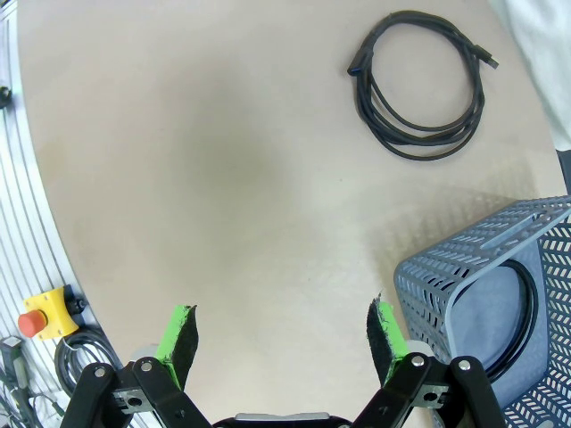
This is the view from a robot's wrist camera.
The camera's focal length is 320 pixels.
The distance between the camera and the spot at pixel (329, 325) comes out to 31.1 cm.
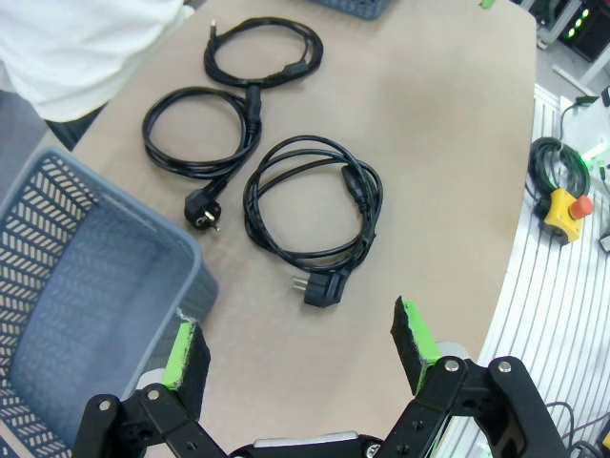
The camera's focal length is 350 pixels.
The distance between the camera and the spot at pixel (468, 378) comes out to 9.3 cm.
